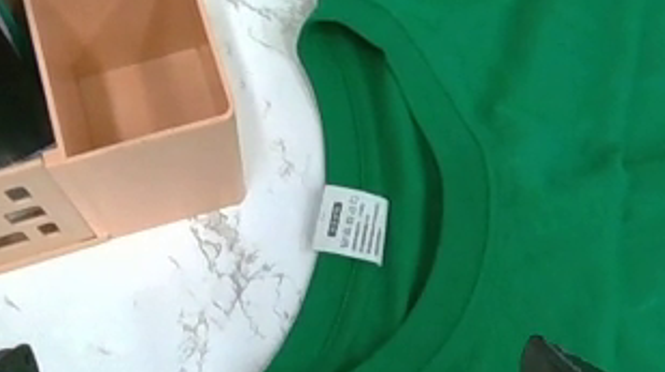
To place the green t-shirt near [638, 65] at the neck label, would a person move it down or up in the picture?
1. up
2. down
2
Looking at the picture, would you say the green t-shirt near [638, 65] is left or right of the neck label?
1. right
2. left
1
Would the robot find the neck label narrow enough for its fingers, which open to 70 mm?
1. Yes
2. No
1
